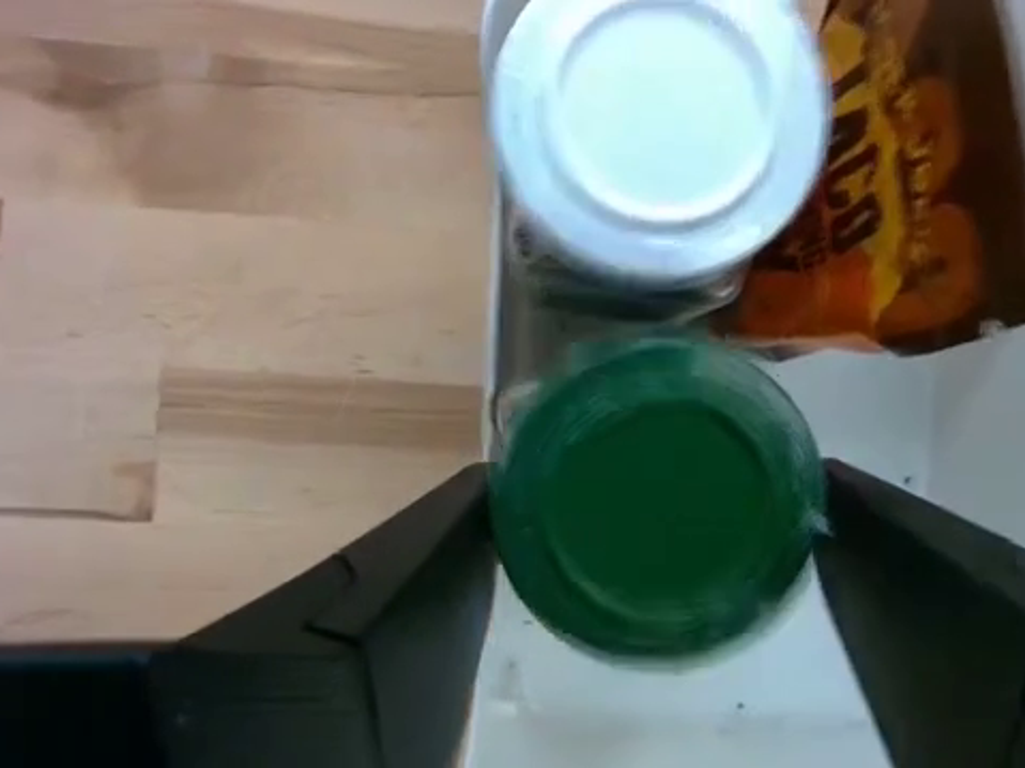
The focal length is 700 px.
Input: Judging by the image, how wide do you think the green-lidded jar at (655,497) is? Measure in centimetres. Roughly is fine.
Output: 4 centimetres
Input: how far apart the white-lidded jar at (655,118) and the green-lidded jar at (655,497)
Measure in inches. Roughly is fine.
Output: 2 inches
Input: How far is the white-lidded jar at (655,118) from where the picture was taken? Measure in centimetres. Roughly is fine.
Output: 9 centimetres
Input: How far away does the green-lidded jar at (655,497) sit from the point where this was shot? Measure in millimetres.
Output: 90 millimetres
